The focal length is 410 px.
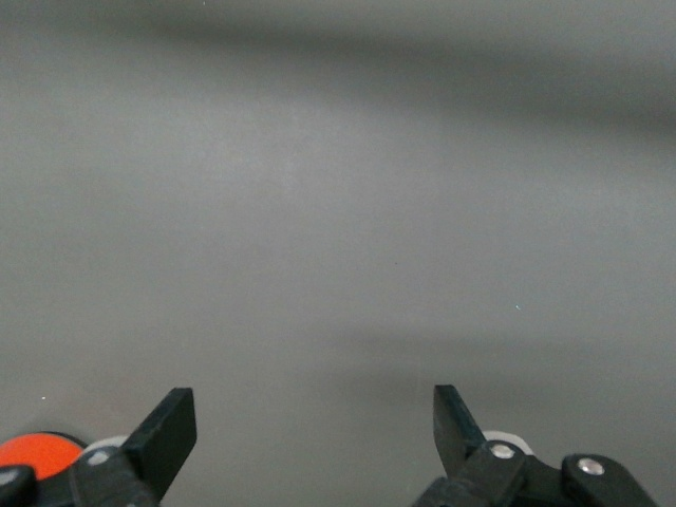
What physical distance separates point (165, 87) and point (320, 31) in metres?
0.237

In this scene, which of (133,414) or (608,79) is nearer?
(608,79)

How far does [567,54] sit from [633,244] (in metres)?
0.292

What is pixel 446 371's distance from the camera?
0.615 metres

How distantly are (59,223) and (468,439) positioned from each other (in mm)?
675

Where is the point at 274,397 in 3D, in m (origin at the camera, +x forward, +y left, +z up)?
(0.621, 0.102, -0.212)

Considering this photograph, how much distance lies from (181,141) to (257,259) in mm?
204

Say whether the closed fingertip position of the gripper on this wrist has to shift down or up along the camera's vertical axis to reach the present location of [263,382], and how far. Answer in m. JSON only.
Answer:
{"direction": "down", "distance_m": 0.127}

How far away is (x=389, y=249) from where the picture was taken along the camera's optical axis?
1.977ft

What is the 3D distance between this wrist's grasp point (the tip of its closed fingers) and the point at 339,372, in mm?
466

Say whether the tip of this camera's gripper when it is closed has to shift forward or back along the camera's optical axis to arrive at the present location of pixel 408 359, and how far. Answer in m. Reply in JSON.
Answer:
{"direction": "forward", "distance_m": 0.450}

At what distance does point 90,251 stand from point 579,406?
0.773 meters

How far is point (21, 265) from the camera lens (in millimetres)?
609

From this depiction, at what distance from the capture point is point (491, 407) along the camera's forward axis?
0.618m

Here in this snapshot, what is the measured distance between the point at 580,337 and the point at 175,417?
24.95 inches

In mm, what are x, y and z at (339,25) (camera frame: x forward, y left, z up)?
(578, 2, 330)

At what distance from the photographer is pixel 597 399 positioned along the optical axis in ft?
2.022

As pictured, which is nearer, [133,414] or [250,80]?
[250,80]

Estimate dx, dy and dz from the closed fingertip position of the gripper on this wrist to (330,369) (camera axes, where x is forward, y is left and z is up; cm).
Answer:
(45.2, 0.7, -10.5)

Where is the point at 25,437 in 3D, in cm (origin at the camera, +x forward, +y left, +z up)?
(60.0, 46.6, -26.6)

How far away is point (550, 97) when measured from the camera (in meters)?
0.584

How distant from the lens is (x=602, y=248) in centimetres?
60.0

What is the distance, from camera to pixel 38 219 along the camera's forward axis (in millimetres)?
603

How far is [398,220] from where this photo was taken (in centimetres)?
59.9
